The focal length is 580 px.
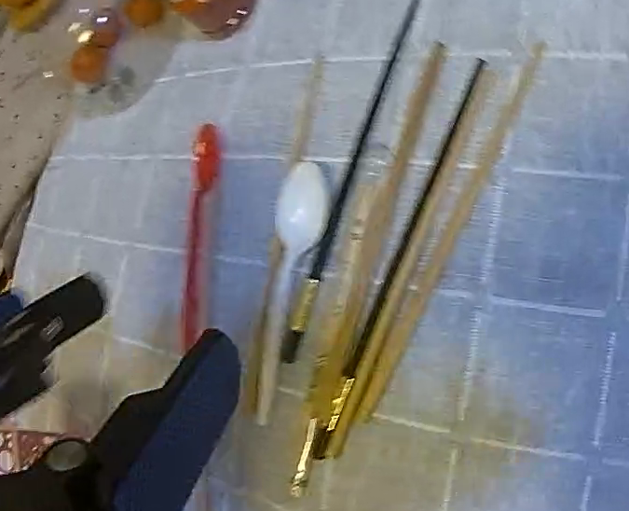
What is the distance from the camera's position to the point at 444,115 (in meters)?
0.32

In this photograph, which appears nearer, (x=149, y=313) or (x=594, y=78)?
(x=594, y=78)

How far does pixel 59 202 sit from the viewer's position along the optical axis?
1.695ft

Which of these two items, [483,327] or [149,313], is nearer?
[483,327]

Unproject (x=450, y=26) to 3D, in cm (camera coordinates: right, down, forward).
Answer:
(8.2, -14.4, 33.4)

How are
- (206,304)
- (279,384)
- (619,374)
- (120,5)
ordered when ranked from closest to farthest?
(619,374) → (279,384) → (206,304) → (120,5)

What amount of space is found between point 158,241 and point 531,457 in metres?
0.30

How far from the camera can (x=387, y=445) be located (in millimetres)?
300

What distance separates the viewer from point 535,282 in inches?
10.86

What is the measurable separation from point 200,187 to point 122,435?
1.086 feet

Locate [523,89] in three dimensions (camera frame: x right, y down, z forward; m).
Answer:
(0.116, -0.093, 0.299)

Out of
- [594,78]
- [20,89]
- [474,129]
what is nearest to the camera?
[594,78]

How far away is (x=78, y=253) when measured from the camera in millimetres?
479

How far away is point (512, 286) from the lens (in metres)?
0.28

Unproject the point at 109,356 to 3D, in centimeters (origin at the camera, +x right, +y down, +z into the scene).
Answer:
(-16.4, 8.1, 43.0)

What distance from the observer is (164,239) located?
0.42 meters

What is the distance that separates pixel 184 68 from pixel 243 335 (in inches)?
9.22

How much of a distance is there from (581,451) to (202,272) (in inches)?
10.43

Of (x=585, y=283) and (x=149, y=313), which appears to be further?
(x=149, y=313)

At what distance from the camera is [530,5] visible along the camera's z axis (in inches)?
12.09

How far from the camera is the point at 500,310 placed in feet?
0.93

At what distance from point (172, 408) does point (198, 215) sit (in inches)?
12.53

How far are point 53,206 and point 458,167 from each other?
39.9cm
